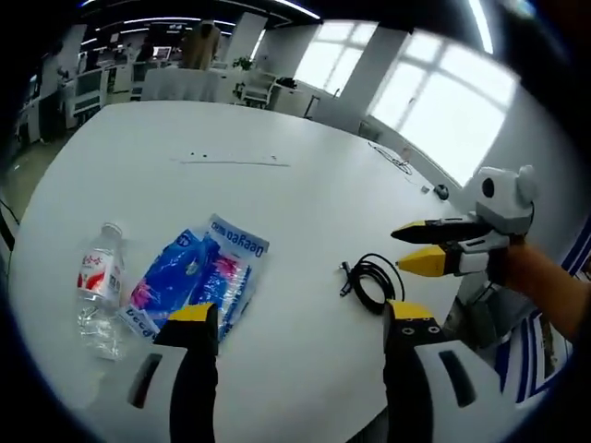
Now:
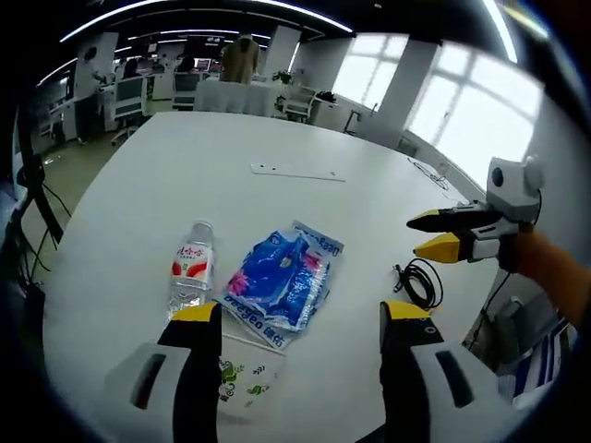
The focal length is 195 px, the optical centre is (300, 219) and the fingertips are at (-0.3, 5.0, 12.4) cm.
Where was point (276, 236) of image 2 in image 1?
[186, 236]
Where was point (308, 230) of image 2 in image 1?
[227, 226]
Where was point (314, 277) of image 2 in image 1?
[229, 285]
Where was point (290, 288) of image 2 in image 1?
[194, 300]
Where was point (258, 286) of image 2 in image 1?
[161, 298]
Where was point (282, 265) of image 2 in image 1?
[188, 271]
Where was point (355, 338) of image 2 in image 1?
[289, 352]
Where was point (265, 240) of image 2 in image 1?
[173, 241]
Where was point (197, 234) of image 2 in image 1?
[103, 238]
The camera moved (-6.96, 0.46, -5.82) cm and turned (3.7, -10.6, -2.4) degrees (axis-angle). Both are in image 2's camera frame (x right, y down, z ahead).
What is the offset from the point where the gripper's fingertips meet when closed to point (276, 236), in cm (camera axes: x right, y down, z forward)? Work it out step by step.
Match in image 1: (186, 236)
Lens distortion: too large to triangulate
Estimated depth ~ 30.5 cm
Right of the camera = (x - centre x) * depth / focal length = (276 - 300) * 30.5 / 195 = -3.8 cm
Down from the camera = (y - centre y) * depth / focal length = (236 - 219) * 30.5 / 195 = 2.7 cm
From the fingertips = (right, down, depth) - fingertips = (-3.8, 2.7, 30.5) - (-0.3, 5.0, 12.4) = (-3.5, -2.3, 18.1) cm
Between the fingers? no
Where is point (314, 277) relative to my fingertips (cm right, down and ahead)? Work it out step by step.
Match in image 1: (229, 285)
Lens distortion: too large to triangulate
Estimated depth ~ 27.8 cm
Right of the camera ~ 2.0 cm
Down from the camera ~ 8.5 cm
From the fingertips = (right, down, depth) - fingertips = (2.0, 8.5, 27.8) - (-0.3, 5.0, 12.4) = (2.3, 3.5, 15.4) cm
Between the fingers? no
